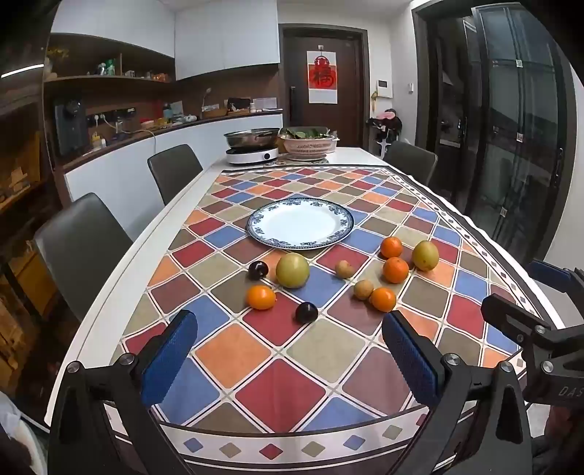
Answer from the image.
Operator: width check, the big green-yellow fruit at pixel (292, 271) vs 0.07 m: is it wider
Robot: nope
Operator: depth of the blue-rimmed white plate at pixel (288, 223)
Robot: 0.474 m
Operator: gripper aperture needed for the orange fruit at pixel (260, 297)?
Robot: 0.038 m
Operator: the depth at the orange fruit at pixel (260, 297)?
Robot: 0.276 m
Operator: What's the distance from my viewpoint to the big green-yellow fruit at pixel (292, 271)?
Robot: 0.301 m
